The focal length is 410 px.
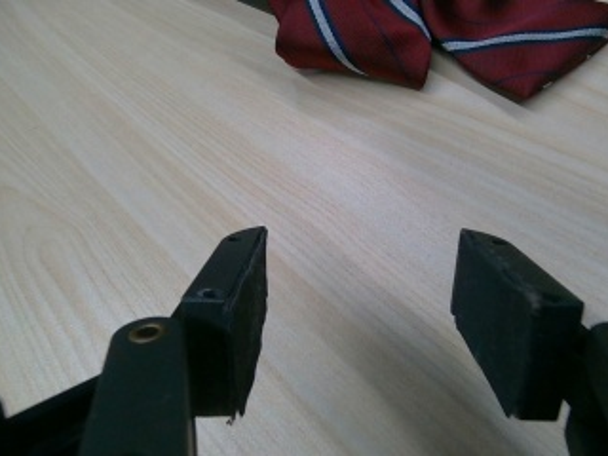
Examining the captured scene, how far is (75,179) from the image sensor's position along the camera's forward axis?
19.9 cm

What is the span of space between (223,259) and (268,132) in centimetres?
10.7

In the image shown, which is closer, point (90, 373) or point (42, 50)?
point (90, 373)

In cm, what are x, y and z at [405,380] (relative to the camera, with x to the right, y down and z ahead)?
(3.0, 4.6, 12.2)

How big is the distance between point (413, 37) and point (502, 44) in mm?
34

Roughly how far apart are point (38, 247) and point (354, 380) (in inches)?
5.87

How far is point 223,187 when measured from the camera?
174 mm

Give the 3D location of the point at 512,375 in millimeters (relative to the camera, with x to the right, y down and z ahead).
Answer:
(37, 26, 72)

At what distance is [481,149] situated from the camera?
15.1 centimetres

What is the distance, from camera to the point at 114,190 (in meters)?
0.189

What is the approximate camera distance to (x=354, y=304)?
5.38 inches

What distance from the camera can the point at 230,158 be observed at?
0.180m

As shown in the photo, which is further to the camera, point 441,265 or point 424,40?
point 424,40

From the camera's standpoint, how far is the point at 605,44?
6.16 inches

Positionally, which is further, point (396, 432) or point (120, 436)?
point (396, 432)

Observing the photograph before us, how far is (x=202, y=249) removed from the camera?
0.532 ft

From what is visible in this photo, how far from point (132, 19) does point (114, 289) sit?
17.5cm

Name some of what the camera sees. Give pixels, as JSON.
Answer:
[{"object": "striped bow tie", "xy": [413, 29]}]
